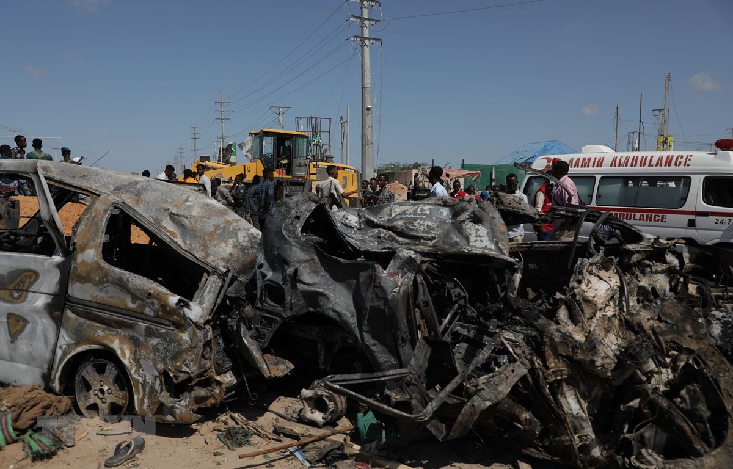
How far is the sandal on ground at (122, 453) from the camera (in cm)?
343.0
